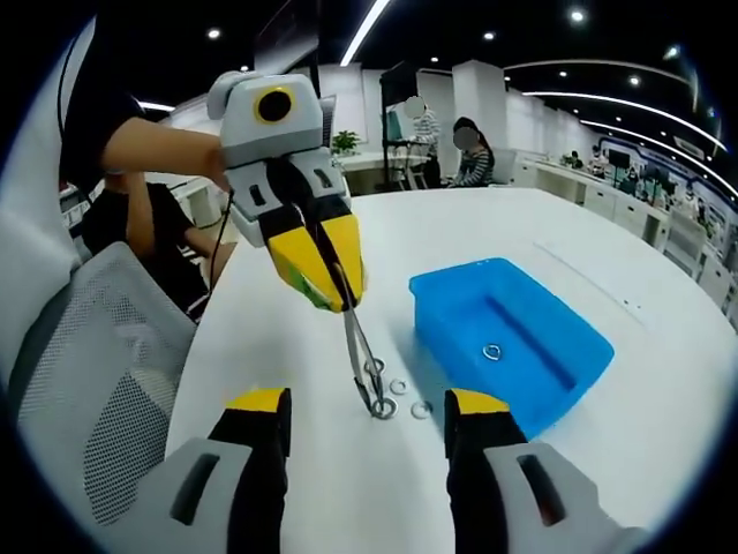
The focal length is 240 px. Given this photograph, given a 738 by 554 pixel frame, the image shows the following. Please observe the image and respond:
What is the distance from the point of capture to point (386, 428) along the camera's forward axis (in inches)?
6.08

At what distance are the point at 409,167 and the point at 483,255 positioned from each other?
7.010 ft

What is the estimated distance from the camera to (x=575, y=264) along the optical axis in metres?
0.320

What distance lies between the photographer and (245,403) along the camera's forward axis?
84 mm

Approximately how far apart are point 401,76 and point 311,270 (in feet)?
6.467

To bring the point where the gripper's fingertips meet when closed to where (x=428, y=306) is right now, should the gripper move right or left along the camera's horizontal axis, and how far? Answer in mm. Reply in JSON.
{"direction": "right", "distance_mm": 43}

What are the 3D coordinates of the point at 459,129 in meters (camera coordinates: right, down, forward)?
(0.773, -1.324, 1.723)

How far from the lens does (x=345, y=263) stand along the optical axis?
0.117 meters

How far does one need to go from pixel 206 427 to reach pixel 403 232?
43.2cm

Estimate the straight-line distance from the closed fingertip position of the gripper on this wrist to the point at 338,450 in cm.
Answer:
6.5

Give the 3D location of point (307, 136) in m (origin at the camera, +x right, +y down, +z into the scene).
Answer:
(-0.047, -0.107, 0.153)

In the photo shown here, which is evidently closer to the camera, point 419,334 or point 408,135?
point 419,334

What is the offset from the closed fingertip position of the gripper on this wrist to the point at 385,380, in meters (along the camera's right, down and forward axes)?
(0.008, 0.021, 0.067)

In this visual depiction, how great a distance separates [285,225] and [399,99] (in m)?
1.942

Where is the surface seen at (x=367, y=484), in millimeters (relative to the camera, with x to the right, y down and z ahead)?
(-2, 131, 118)

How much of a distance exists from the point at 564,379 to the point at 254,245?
0.884ft

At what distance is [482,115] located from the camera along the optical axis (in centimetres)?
305.2

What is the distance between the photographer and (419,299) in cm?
20.7

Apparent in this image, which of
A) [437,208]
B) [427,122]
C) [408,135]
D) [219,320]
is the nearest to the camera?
[219,320]

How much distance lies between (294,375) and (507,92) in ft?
18.477

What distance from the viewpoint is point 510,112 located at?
337.1cm

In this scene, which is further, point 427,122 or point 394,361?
point 427,122

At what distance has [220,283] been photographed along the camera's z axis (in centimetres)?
34.8

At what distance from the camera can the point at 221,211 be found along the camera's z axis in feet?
12.429

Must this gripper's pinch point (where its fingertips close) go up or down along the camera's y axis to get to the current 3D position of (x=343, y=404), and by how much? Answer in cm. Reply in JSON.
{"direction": "down", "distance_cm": 3.5}

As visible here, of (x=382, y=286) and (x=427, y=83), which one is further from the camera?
(x=427, y=83)

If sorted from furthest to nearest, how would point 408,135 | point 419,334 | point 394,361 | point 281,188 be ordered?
1. point 408,135
2. point 419,334
3. point 394,361
4. point 281,188
